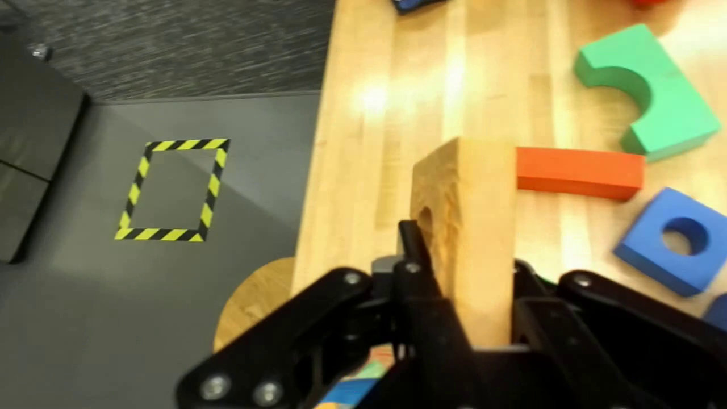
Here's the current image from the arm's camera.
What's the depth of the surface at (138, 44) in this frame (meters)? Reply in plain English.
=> Along the camera's viewing axis, the surface at (138, 44) is 2.34 m out.
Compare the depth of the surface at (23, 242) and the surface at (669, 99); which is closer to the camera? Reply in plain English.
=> Looking at the surface at (23, 242) and the surface at (669, 99), what sits nearer the lens is the surface at (669, 99).
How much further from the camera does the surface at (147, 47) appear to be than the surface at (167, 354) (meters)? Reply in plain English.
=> The depth offset of the surface at (147, 47) relative to the surface at (167, 354) is 0.67 m.
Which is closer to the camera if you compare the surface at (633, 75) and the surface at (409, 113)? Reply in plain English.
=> Of the surface at (409, 113) and the surface at (633, 75), the one nearer the lens is the surface at (633, 75).
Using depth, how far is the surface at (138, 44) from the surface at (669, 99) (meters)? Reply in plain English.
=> In the real scene, the surface at (138, 44) and the surface at (669, 99) are separated by 2.60 m, point to point.
